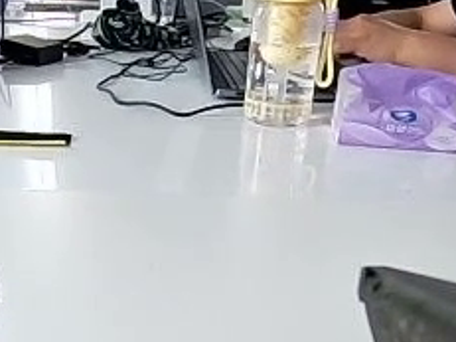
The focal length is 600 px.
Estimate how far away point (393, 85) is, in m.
0.583
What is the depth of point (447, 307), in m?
0.075
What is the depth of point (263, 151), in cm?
55.6
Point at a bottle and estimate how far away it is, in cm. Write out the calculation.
Position in the image: (291, 18)
Endpoints: (253, 23), (323, 32)
Apparent size = √((323 - 253)² + (32 - 23)²) = 71 px
Physical size ≈ 7.3 cm
Depth = focal length × physical size / apparent size = 600 × 7.3 / 71 = 61.7 cm
